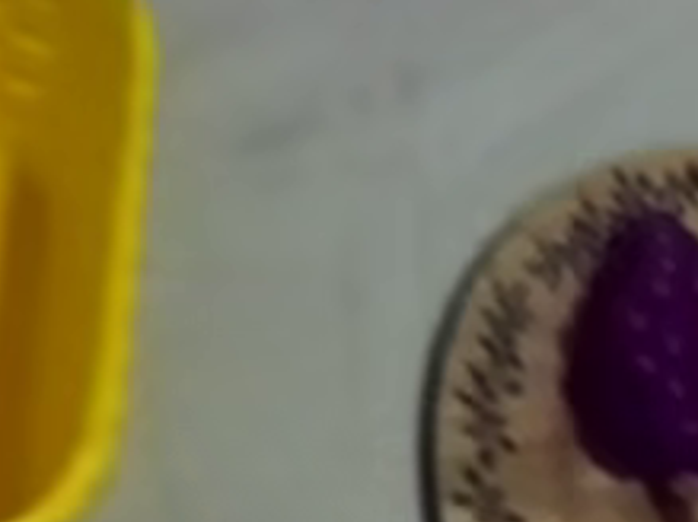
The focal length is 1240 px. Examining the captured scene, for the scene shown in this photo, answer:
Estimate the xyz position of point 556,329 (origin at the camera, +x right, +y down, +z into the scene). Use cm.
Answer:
(8.3, 2.7, 49.0)

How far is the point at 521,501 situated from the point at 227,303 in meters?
0.136

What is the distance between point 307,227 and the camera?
0.506 meters

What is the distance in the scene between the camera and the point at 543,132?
554 millimetres

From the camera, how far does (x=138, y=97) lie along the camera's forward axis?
392 millimetres

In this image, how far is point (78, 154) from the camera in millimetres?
439

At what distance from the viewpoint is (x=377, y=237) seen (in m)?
0.509

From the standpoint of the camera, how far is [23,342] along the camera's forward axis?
451 millimetres

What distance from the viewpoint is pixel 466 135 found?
54.5cm

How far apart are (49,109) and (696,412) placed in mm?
270

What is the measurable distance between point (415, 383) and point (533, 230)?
0.085 meters

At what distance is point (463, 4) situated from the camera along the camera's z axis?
1.935 feet

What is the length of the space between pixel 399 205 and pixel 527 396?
0.100 meters

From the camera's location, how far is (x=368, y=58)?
22.04 inches

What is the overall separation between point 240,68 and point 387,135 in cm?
7.2

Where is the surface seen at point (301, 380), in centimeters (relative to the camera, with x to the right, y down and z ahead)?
(-1.8, 4.6, 47.1)

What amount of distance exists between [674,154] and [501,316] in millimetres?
128

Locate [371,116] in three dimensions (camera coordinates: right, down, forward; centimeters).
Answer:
(1.0, -6.4, 54.2)
